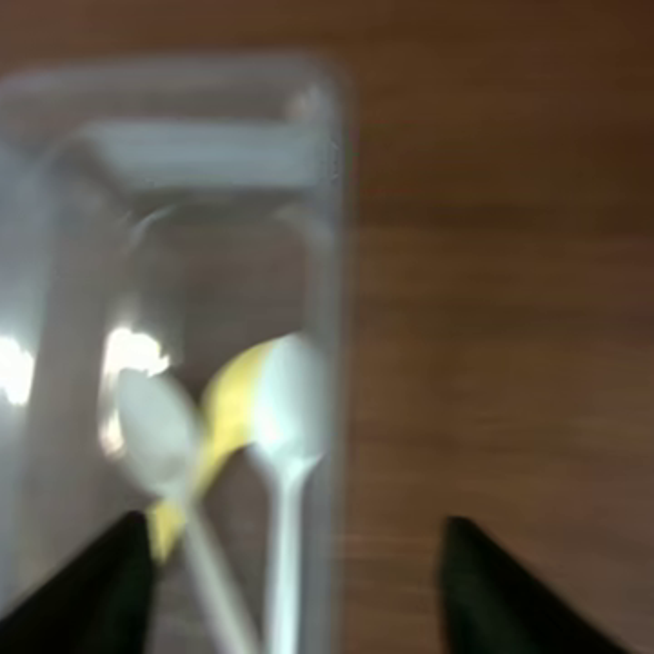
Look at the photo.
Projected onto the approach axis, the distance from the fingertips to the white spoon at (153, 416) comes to 15 cm.
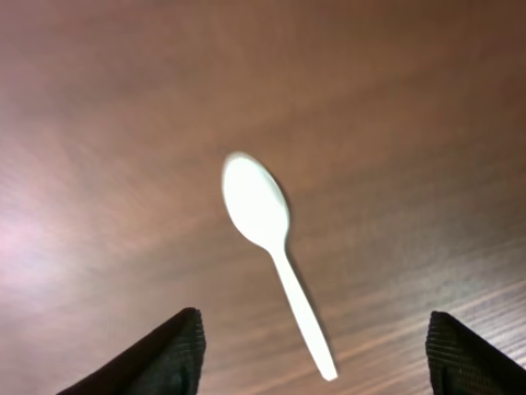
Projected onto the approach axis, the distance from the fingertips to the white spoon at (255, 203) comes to 15 cm.
